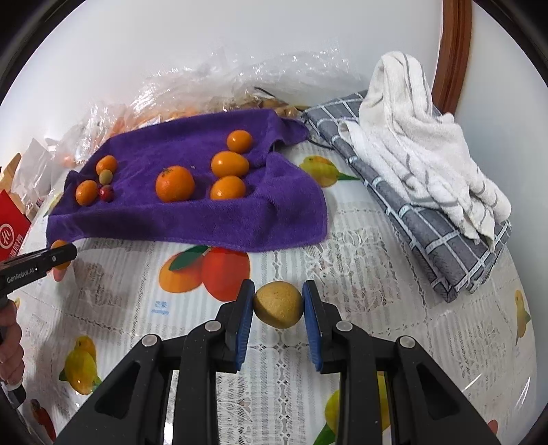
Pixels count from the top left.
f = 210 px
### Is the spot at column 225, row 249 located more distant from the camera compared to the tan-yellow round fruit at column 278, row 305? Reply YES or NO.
YES

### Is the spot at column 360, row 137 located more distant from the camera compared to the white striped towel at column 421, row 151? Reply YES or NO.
YES

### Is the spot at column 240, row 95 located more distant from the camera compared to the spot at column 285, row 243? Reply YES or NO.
YES

